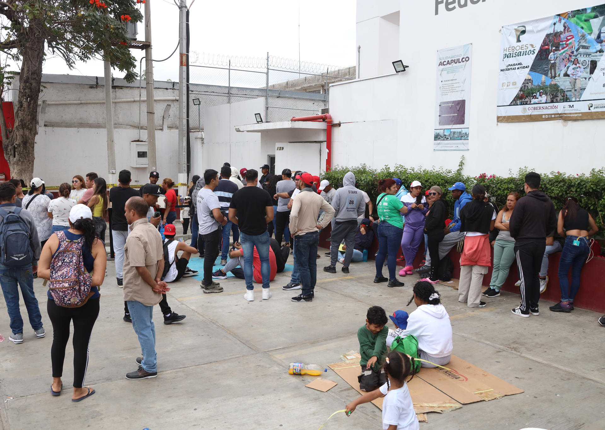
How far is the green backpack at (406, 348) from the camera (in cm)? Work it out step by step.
Opposite edges: (413, 335), (413, 373)
Physical size: about 36.6 cm
Apparent size = 373 - 335 = 38 px
Focal length: about 470 px
Distance = focal length * physical size / apparent size = 470 * 36.6 / 38 = 452.7 cm
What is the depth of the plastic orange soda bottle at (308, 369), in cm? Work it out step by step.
Opposite edges: (288, 368), (323, 370)
Physical size: about 34.3 cm
Apparent size = sqrt((323 - 288)^2 + (370 - 368)^2) = 35 px
Distance = focal length * physical size / apparent size = 470 * 34.3 / 35 = 460.6 cm
